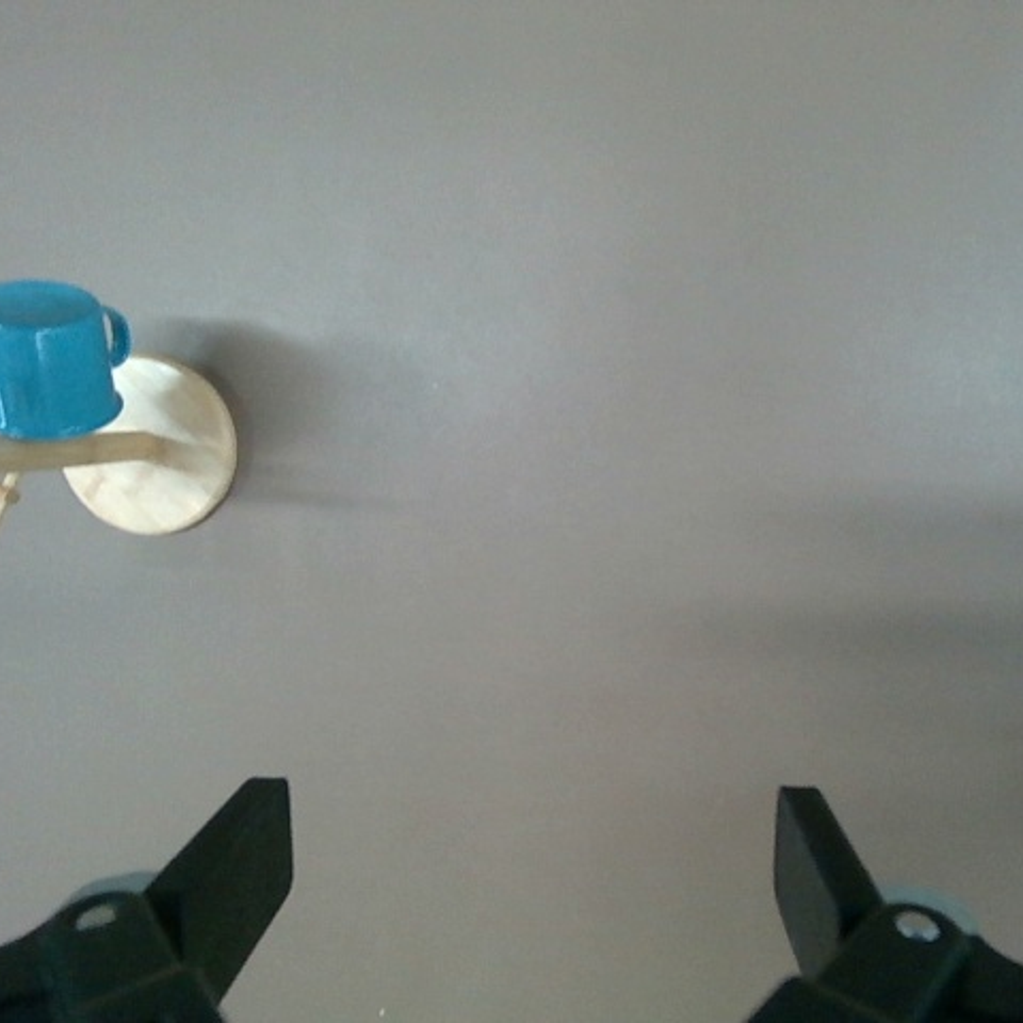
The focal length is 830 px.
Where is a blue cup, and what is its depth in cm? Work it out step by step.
Pixel: (47, 342)
Edge pixels: (44, 282), (59, 437)
Apparent size = sqrt((59 - 44)^2 + (437 - 282)^2) = 156 px
Real size ≈ 8.8 cm
Depth = focal length * real size / apparent size = 830 * 8.8 / 156 = 46.8 cm
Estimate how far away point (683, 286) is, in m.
0.579
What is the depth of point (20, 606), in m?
0.628
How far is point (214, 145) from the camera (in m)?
0.579
